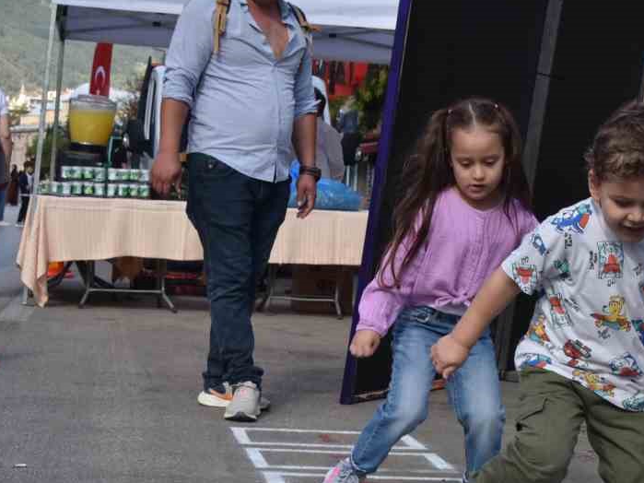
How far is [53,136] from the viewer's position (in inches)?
519

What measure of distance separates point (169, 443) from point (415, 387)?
71.4 inches

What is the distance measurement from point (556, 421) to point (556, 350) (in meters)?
0.18

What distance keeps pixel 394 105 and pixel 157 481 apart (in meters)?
1.90

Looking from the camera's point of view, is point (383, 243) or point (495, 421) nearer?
point (495, 421)

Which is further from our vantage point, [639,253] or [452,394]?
[452,394]

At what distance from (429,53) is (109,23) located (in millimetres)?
9760

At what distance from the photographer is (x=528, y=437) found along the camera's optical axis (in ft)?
13.3

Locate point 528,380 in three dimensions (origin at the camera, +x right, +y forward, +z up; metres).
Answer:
(0.52, 4.17, -0.35)

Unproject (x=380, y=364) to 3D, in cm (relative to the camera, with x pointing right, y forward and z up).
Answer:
(25, 708, -53)

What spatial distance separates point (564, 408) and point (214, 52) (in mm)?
3785

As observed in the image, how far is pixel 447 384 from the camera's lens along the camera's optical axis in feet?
16.1

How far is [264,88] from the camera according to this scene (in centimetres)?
757

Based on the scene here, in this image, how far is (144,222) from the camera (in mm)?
12545

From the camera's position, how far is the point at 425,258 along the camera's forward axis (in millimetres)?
4883

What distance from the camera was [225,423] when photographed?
7.16 m

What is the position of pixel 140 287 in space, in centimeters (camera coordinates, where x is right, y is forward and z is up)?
(-155, 1432, -39)

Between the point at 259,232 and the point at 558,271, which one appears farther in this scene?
the point at 259,232

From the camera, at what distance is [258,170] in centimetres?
749

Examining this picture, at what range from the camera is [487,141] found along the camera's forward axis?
4.73 metres

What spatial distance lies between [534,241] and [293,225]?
8.49m

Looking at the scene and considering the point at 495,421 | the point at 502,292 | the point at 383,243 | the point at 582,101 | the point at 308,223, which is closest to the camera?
the point at 502,292

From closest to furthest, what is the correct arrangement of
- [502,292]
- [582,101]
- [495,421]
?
[502,292] < [495,421] < [582,101]
